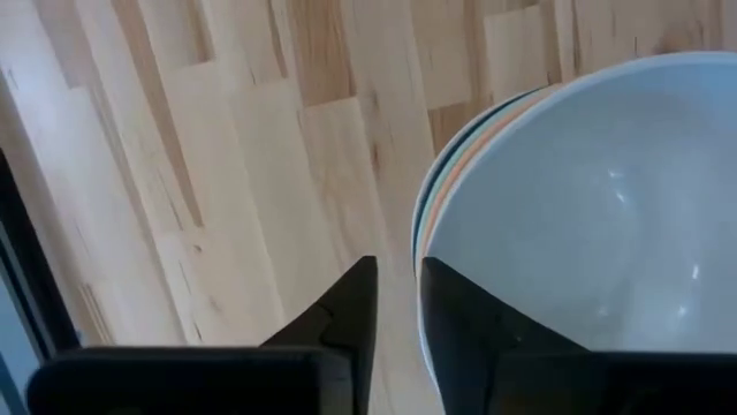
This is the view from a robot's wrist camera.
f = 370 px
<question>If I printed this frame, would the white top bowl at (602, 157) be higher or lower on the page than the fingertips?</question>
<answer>higher</answer>
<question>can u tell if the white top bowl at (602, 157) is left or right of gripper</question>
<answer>right</answer>
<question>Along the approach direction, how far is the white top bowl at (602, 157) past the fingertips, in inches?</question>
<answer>roughly 1.9in</answer>
